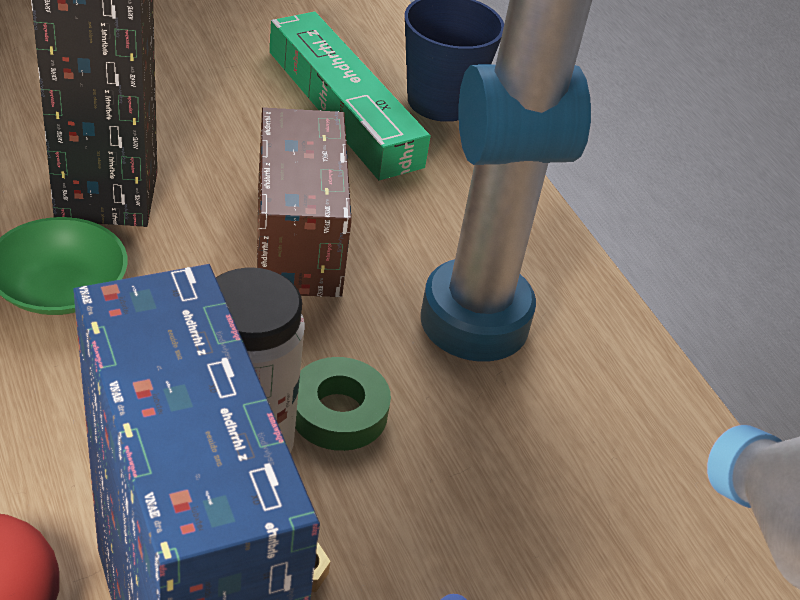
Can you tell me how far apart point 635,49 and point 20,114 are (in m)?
1.778

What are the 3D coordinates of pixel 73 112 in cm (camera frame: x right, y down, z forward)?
(-22.9, -13.2, 84.0)

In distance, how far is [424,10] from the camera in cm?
105.4

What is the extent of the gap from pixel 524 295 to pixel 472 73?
0.617ft

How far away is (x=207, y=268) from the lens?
0.579 metres

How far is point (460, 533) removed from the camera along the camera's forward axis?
0.748m

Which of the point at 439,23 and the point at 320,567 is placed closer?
the point at 320,567

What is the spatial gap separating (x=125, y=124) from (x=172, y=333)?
1.136ft

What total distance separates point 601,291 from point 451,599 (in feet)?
1.020

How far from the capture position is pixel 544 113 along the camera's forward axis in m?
0.724

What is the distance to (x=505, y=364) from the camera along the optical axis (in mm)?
858

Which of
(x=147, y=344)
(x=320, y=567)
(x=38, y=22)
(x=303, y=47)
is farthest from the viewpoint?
(x=303, y=47)

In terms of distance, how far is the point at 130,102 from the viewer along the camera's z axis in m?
0.836

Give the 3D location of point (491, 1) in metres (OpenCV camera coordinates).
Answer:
(0.199, -0.649, 2.605)

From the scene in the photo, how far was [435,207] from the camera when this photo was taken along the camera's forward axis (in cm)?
97.6

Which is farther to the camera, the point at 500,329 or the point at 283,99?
the point at 283,99

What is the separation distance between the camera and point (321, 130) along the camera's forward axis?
90.3cm

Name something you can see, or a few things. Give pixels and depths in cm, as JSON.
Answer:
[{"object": "box", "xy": [304, 199], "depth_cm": 84.2}]
